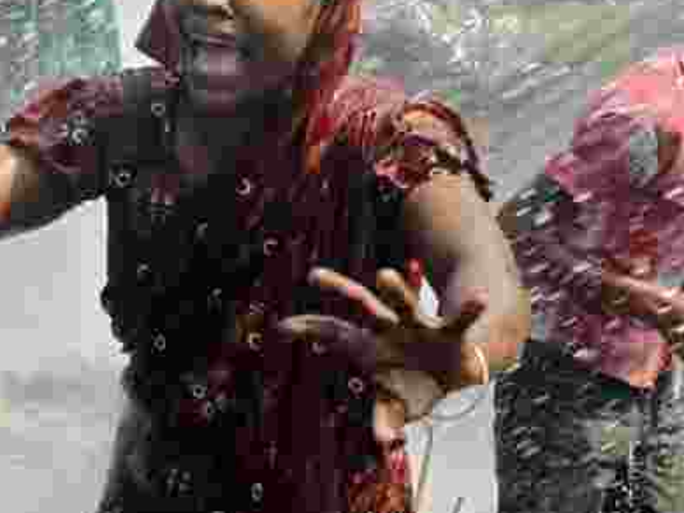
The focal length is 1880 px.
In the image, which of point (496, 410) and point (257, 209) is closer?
point (257, 209)

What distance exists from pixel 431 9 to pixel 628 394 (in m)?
2.80

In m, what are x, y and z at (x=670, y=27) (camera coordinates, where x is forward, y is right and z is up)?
(5.55, 0.95, 0.67)

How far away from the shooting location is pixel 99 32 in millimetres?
4495

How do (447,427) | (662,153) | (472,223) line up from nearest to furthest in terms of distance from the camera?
(472,223)
(662,153)
(447,427)

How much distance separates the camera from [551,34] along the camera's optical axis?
564 centimetres

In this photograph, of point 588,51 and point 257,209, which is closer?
point 257,209

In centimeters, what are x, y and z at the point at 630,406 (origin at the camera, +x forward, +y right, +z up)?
(289, 43, -22)

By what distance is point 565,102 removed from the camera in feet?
17.8

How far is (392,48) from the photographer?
5275mm

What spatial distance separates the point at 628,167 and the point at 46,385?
2410mm

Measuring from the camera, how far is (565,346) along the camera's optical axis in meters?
2.87

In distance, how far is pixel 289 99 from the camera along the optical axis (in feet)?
5.97

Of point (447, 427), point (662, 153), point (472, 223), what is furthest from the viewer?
point (447, 427)

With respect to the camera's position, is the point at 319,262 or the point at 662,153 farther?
the point at 662,153

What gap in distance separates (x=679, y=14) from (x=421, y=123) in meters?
3.92

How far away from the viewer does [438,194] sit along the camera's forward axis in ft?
5.76

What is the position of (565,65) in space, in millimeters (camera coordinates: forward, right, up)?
(5564, 648, 559)

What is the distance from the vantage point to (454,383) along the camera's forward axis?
61.8 inches

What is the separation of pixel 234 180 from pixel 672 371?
4.20ft

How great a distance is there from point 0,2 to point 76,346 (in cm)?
94

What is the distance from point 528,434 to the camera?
2903 mm

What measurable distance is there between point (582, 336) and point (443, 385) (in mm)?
1317
